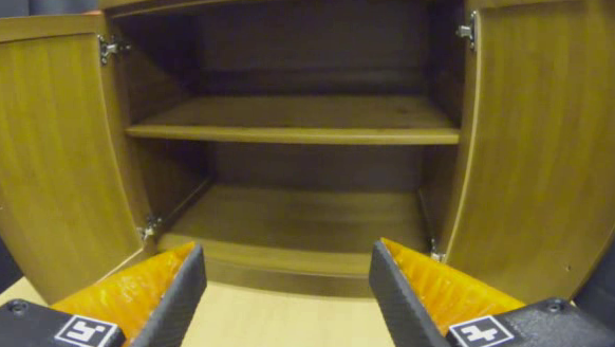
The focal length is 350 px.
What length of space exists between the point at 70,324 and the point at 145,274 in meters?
0.048

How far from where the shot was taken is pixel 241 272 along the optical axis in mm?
660

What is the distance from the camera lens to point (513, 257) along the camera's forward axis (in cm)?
30.3

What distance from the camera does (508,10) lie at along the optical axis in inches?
10.12

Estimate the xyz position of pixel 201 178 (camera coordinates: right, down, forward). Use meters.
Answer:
(-0.275, 0.020, 0.850)

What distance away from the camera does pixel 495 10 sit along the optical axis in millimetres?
285

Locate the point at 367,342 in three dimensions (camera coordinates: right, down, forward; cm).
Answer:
(10.3, 32.9, 50.4)

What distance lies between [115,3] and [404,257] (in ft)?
1.686

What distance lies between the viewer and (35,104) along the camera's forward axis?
361 mm

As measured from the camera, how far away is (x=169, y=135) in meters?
0.503

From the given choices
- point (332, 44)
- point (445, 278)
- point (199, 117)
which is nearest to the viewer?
point (445, 278)

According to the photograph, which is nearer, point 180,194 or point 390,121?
point 390,121

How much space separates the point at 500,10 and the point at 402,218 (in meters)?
0.539

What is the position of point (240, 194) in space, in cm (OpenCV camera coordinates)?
(-17.4, 6.4, 87.1)

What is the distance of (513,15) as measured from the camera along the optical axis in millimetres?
252

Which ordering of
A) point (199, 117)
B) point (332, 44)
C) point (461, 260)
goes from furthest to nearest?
point (332, 44), point (199, 117), point (461, 260)

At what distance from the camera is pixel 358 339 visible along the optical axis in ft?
1.680

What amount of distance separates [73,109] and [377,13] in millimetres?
645

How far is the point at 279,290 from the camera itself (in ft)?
2.100

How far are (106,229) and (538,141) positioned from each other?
0.640 m

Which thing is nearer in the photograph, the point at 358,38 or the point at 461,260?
the point at 461,260

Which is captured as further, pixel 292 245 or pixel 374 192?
pixel 374 192

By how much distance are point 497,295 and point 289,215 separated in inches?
26.70
